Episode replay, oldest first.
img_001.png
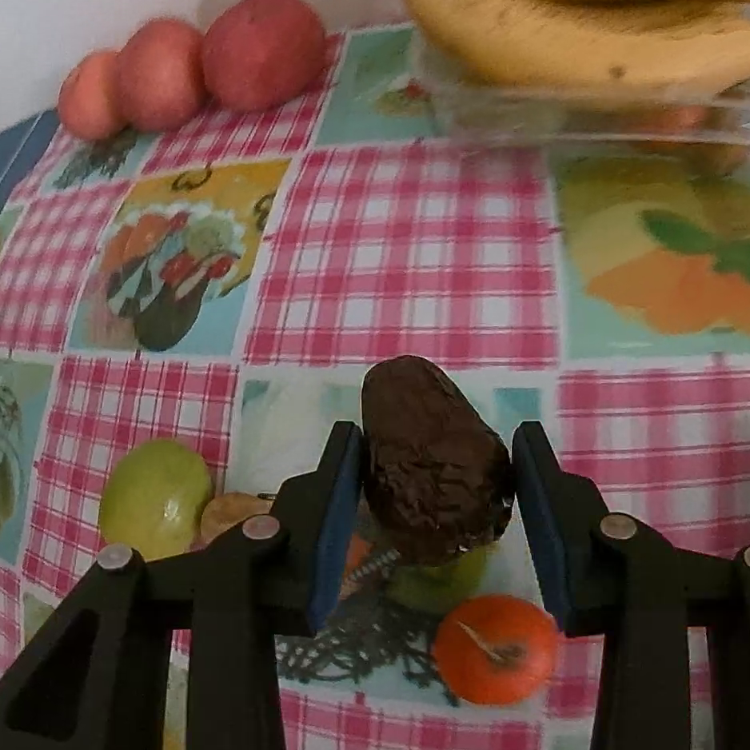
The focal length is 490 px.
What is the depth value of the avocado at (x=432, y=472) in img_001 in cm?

10.1 centimeters

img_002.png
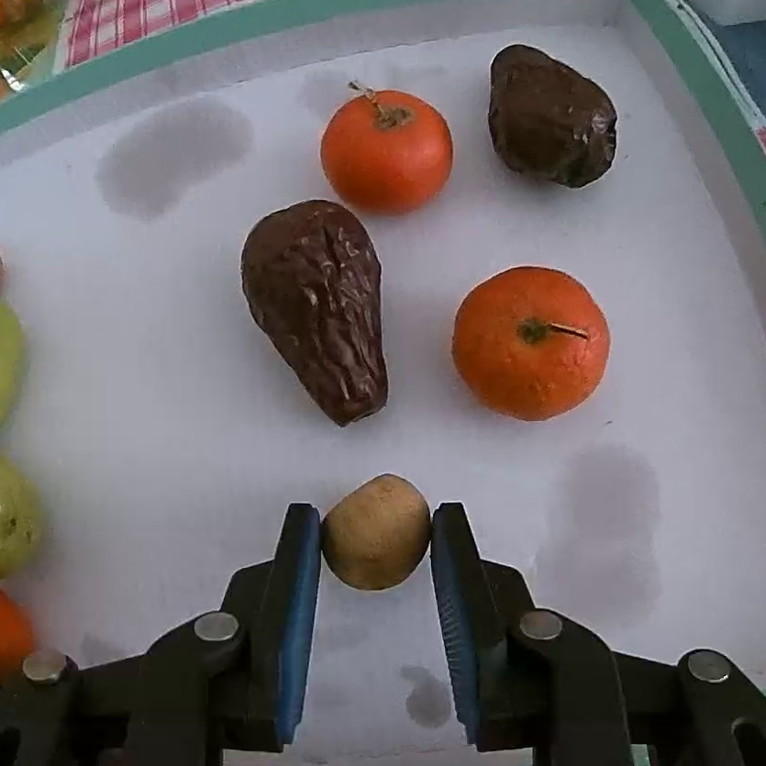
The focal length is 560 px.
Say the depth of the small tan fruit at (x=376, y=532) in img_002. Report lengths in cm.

11.7 centimeters

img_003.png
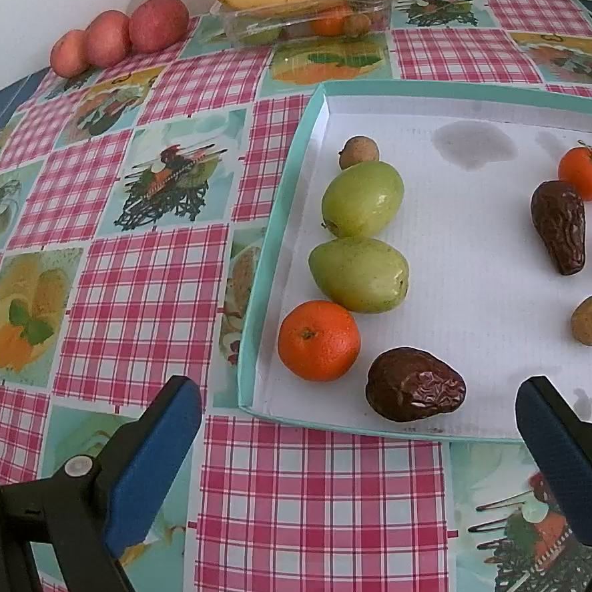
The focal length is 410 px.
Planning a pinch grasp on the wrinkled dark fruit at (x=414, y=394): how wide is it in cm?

4.4 centimeters

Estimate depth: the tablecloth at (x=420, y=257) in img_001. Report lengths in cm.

20.3 centimeters

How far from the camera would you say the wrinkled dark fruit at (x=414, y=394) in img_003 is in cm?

17.4 centimeters

